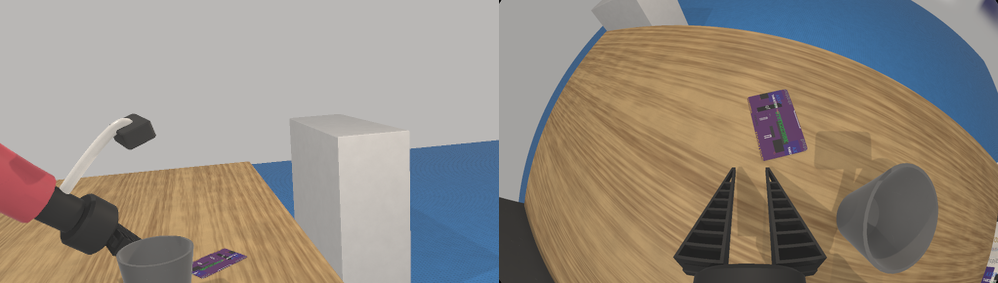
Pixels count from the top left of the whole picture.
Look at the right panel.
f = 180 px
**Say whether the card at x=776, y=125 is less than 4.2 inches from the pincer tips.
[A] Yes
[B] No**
A

